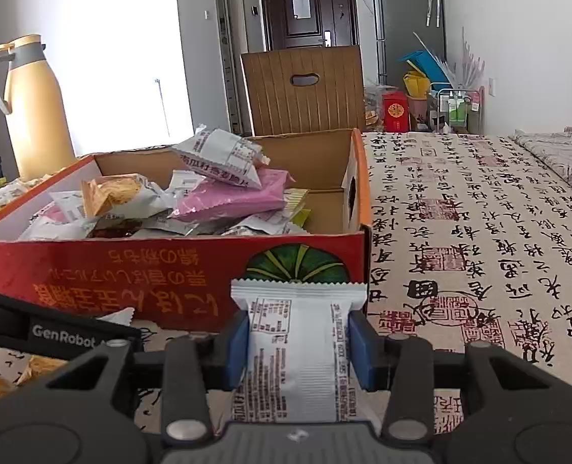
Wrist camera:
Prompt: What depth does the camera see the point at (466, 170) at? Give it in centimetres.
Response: 43.3

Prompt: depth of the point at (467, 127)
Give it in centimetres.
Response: 182.5

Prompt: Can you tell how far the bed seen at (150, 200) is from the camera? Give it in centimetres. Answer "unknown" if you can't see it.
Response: unknown

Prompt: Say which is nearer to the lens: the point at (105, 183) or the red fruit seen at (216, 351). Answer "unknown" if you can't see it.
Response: unknown

